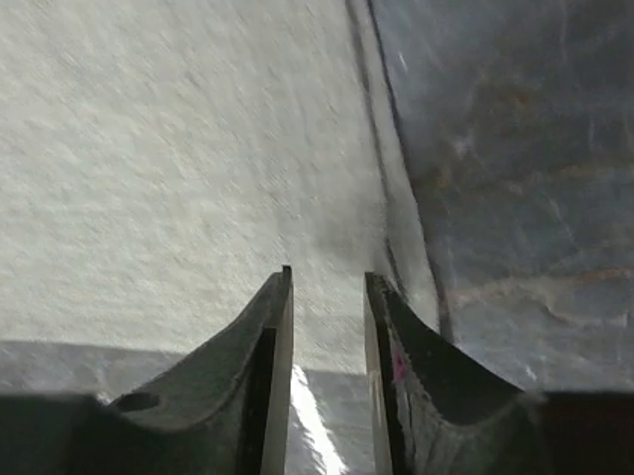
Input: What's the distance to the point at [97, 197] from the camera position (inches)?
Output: 7.4 inches
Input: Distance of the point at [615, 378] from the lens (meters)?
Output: 0.149 meters
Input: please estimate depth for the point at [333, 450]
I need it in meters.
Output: 0.208 meters
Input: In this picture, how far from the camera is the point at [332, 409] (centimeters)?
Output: 19.7 centimeters
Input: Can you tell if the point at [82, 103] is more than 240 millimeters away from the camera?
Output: no
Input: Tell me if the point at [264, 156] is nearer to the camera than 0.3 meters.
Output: yes
